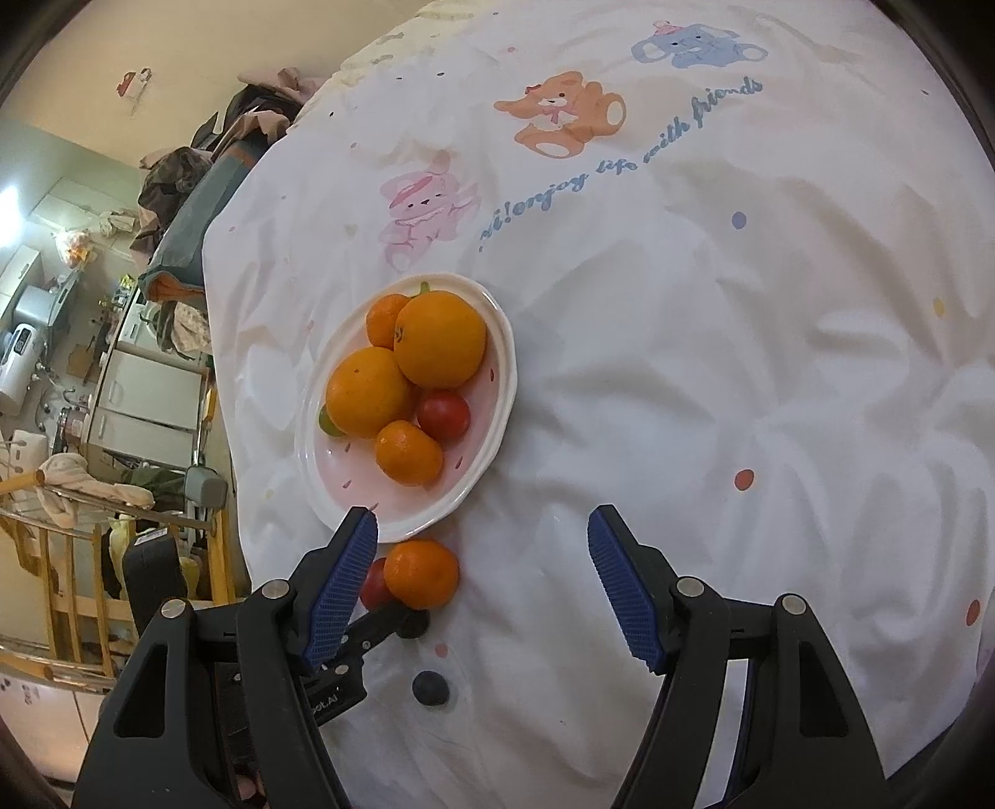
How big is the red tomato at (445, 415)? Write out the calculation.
True size: about 3.5 cm
Edges: (421, 396), (466, 432)
Size in the image = sqrt((466 - 421)^2 + (432 - 396)^2) = 58 px
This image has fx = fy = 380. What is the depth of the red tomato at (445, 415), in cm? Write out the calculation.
Depth = focal length * true size / size in the image = 380 * 3.5 / 58 = 22.9 cm
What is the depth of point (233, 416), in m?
0.428
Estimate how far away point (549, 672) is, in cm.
15.7
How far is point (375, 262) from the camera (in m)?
0.332
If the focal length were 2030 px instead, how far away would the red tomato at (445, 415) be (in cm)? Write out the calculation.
Depth = focal length * true size / size in the image = 2030 * 3.5 / 58 = 122.5 cm
